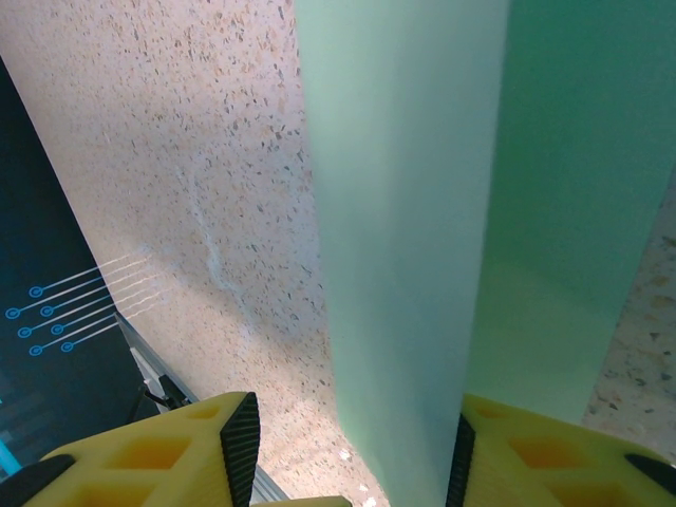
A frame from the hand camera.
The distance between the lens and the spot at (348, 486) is 24 centimetres.
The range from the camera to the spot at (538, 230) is 9 centimetres.
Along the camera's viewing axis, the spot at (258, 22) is 13 centimetres out.
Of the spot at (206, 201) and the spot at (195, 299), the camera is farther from the spot at (195, 299).
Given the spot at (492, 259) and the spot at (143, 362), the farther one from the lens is the spot at (143, 362).
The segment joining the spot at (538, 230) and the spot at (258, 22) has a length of 11 centimetres.
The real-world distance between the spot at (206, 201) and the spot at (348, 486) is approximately 18 centimetres.
